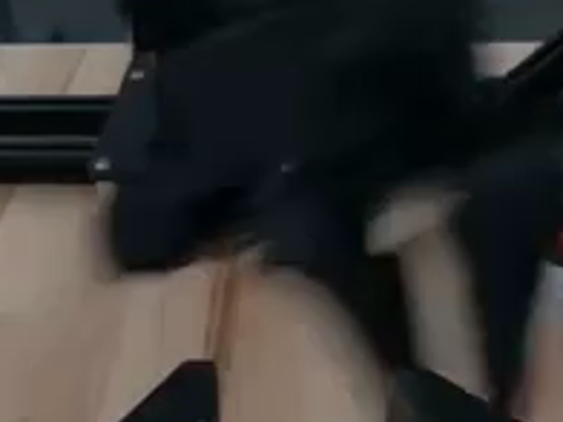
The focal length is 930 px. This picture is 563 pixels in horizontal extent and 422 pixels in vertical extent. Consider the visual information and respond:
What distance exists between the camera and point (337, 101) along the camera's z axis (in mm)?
206

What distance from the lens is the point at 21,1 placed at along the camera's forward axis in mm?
2547

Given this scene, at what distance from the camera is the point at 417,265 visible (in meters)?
0.228

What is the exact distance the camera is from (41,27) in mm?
2427

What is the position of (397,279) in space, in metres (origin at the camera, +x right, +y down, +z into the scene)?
(0.028, 0.017, 0.228)

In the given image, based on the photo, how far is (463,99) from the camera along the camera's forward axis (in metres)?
0.215

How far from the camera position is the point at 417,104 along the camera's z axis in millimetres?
212

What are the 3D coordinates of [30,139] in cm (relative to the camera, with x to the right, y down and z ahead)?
(-16.1, -4.6, 58.7)

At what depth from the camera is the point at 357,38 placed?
0.684 feet

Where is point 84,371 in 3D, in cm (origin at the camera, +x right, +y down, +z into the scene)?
(-9.5, 7.8, 44.0)

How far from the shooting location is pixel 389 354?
0.237 meters

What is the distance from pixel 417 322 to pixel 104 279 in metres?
0.289

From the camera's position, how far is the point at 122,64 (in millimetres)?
687

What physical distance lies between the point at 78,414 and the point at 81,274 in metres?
0.101
